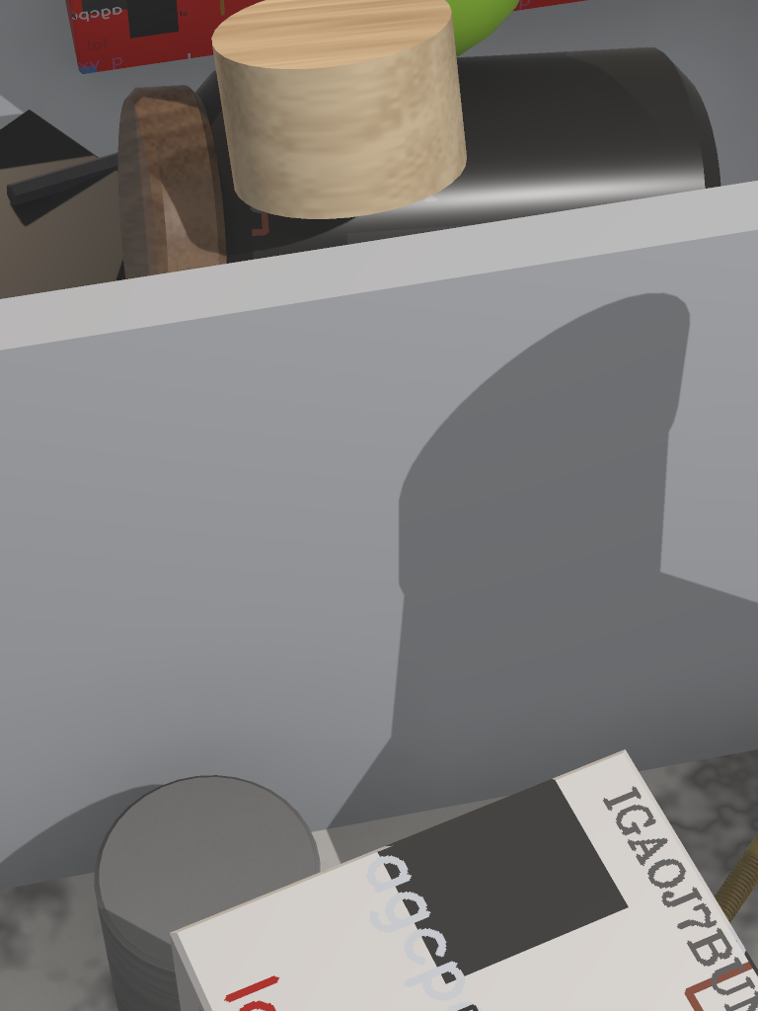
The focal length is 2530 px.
Prompt: Tell me how far it is between the cylinder at pixel (340, 105) and pixel (692, 67).
Response: 21.7 cm

Prompt: I want to know how far pixel (503, 2) is from the camera.
Response: 54.4 cm

Prompt: Between pixel (25, 534) and pixel (146, 248), which is at greater depth?
Response: pixel (146, 248)

Prompt: What's the distance between pixel (408, 459) and pixel (503, 2)?
Response: 14.1 cm

